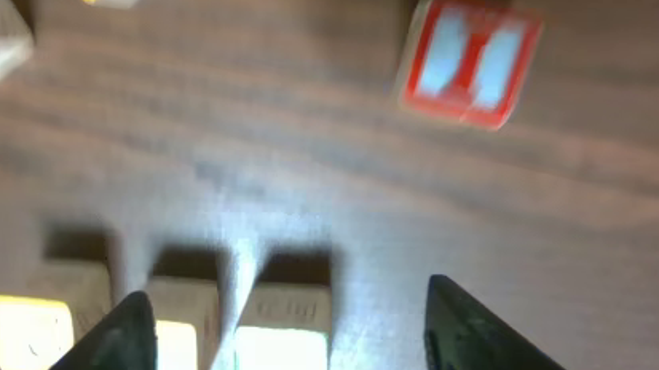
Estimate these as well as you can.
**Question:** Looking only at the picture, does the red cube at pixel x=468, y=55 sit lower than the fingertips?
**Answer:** No

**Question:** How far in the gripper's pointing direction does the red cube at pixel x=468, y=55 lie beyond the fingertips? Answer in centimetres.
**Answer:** 6.5 centimetres

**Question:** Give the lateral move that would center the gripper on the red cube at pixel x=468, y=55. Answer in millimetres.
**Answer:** Right: 52 millimetres

